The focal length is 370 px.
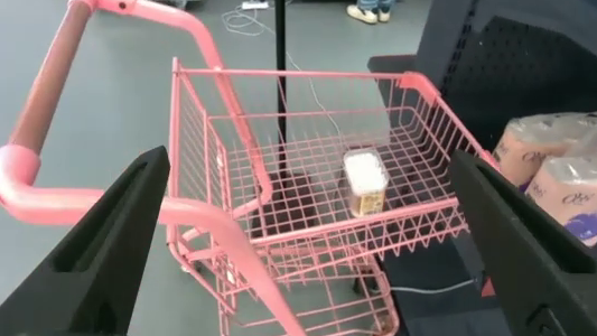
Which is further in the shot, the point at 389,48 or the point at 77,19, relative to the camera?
the point at 389,48

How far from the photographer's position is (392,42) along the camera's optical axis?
87.26 inches

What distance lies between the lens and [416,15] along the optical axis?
2.458m

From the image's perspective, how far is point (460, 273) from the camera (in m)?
1.054

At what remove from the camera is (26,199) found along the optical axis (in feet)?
0.969

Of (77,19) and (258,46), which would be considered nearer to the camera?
(77,19)

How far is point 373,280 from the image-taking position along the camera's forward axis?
107.3 cm

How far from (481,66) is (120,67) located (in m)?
1.794

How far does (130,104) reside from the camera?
172.3 cm

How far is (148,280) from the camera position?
1064 millimetres

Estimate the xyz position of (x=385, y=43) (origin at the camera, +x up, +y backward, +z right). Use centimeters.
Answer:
(73.4, -221.0, 51.0)

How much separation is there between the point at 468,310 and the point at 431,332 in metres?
0.128

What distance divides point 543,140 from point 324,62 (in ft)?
5.086

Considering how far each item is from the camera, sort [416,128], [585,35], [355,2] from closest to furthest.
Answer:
[585,35] → [416,128] → [355,2]

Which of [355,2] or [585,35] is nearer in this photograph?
[585,35]

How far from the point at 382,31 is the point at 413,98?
1.676m

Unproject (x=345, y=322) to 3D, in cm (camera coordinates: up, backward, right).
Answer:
(-42.0, -100.3, 12.7)

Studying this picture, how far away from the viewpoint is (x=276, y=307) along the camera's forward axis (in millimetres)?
526

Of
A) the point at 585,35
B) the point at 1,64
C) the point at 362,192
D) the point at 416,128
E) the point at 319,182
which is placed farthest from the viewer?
the point at 1,64

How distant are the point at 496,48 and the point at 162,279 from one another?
1003 millimetres

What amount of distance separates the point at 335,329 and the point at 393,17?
2059 millimetres

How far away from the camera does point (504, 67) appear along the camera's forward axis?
69.0 centimetres

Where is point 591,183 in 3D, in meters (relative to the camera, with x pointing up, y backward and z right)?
(-0.022, -0.548, 0.423)
